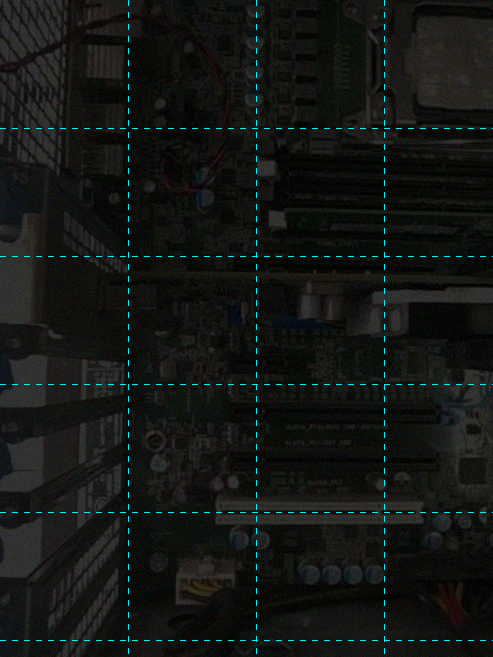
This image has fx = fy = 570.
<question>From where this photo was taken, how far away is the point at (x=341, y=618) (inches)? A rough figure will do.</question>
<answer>9 inches</answer>
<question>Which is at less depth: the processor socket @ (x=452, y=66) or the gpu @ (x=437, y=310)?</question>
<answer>the gpu</answer>
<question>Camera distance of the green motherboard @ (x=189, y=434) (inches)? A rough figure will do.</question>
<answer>10 inches</answer>
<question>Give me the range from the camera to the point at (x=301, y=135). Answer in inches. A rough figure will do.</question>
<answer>10 inches</answer>
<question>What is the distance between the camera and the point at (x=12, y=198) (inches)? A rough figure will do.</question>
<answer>5 inches</answer>
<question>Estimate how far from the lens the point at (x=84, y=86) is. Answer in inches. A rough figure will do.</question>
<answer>9 inches</answer>
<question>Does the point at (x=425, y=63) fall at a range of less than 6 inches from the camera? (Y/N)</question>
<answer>N</answer>
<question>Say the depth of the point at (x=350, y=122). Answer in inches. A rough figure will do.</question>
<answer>10 inches</answer>
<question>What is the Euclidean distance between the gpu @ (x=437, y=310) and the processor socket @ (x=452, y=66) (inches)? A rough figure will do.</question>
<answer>7 inches</answer>
